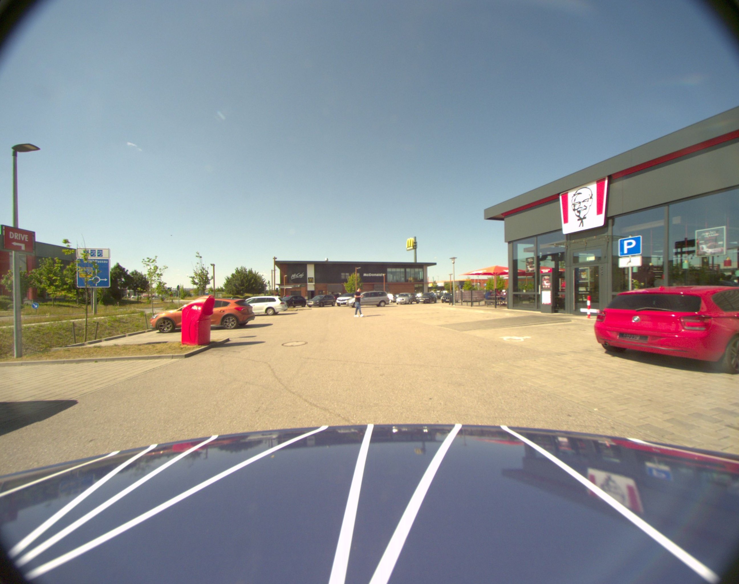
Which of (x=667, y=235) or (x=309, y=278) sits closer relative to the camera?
(x=667, y=235)

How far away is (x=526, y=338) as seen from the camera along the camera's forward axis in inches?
326

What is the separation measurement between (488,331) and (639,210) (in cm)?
705

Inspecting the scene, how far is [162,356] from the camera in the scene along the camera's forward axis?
7048mm

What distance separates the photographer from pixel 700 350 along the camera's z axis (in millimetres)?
4074

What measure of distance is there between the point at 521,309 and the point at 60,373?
1819 centimetres

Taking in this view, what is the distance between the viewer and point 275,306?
1943cm

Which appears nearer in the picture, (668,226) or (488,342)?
(488,342)

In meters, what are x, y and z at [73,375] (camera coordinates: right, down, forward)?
(-6.86, 1.84, 5.98)

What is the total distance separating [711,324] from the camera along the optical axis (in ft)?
13.5

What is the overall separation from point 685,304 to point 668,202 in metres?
7.11

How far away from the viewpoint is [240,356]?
7189 mm

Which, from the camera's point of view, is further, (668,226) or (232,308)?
(232,308)

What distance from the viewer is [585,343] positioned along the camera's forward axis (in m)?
7.31

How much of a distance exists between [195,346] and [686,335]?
35.4 feet

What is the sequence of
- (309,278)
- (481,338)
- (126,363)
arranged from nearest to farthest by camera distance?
(126,363), (481,338), (309,278)

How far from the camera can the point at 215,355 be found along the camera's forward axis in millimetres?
7425

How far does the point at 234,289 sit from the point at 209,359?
4028cm

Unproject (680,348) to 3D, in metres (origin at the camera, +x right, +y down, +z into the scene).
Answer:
(4.99, 0.86, 4.18)

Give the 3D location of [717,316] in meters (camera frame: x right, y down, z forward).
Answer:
(5.66, 0.36, 4.24)

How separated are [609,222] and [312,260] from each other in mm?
55910

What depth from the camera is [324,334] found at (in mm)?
10187

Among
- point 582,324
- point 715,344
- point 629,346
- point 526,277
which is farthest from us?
point 526,277
